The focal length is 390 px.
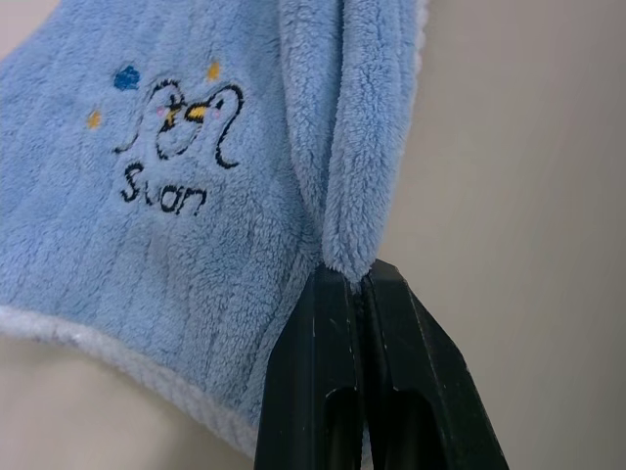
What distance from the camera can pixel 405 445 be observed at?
0.205ft

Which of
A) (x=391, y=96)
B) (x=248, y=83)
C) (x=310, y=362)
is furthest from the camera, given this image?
(x=248, y=83)

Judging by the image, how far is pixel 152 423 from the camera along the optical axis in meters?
0.10

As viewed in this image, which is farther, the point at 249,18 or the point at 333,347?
the point at 249,18

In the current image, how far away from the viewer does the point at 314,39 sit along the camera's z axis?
96mm

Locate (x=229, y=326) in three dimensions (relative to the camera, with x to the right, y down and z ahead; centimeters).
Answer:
(-2.1, 2.2, 9.5)

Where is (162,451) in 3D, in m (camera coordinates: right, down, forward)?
(-0.040, 0.057, 0.101)

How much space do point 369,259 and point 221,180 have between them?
0.176ft

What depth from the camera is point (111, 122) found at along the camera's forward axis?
5.47 inches

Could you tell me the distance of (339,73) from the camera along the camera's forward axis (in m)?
0.10

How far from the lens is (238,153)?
11.3 cm

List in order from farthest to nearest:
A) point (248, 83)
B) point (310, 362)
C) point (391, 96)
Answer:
point (248, 83) → point (391, 96) → point (310, 362)

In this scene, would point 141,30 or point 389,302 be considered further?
point 141,30

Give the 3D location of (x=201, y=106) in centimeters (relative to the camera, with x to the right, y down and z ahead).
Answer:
(-3.7, -4.3, 12.6)

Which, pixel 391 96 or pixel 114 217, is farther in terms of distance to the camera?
pixel 114 217

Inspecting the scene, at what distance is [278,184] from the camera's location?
103 mm

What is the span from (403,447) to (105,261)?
0.10 meters

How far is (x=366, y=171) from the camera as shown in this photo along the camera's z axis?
0.08 meters

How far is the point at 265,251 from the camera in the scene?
0.10 meters

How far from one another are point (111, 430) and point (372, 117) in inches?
4.37

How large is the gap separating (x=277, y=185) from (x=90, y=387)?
3.31 inches

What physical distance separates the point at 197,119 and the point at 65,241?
0.193ft

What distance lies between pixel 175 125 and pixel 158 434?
0.307 feet
